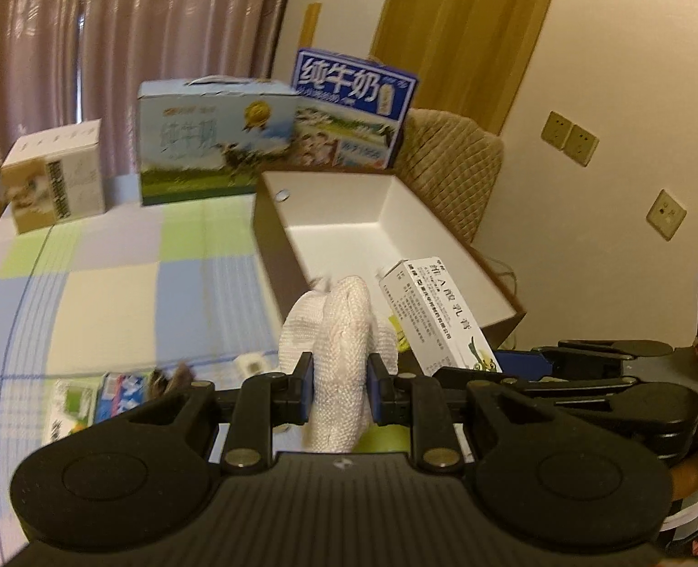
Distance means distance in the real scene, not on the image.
Query: How far from the spot at [551, 60] is the spot at [143, 284]?
Result: Just about 1096 millimetres.
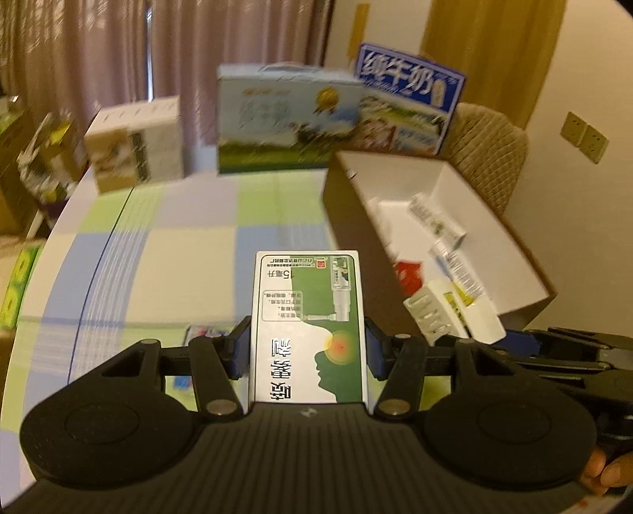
Query: How far from the spot at [333, 351] is the spot at [171, 315]?
Result: Just about 280 millimetres.
